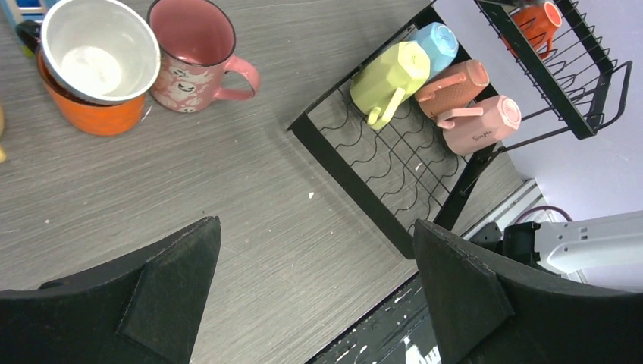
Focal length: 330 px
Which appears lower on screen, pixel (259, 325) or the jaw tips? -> Pixel (259, 325) is lower in the photo.
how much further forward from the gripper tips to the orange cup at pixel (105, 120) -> Looks like 18.3 centimeters.
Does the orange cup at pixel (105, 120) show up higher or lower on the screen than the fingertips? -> In the shot, the orange cup at pixel (105, 120) appears higher than the fingertips.
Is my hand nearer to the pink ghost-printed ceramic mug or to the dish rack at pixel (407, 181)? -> It would be the pink ghost-printed ceramic mug.
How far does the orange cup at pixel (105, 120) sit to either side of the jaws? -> About 22.0 centimeters to the left.
